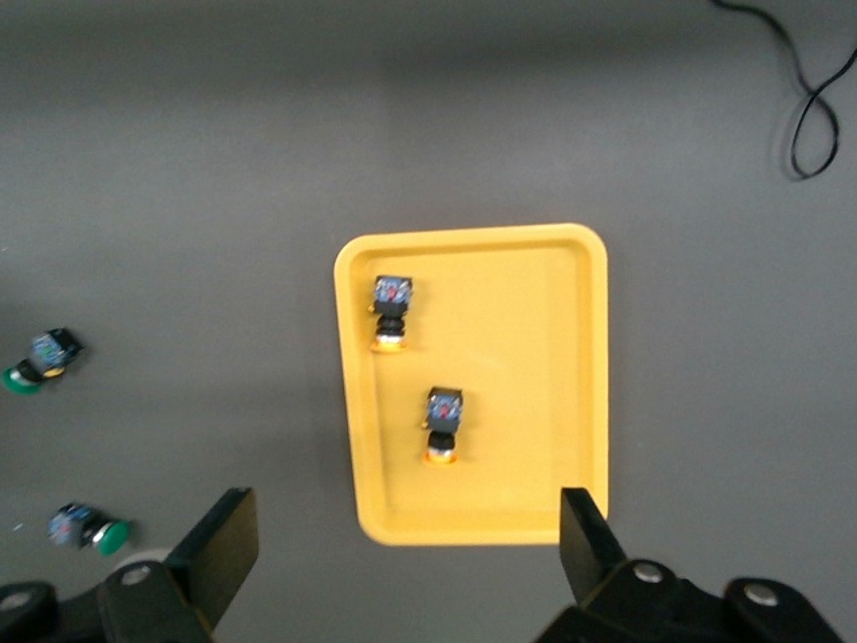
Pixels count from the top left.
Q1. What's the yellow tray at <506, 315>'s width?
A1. around 266 millimetres

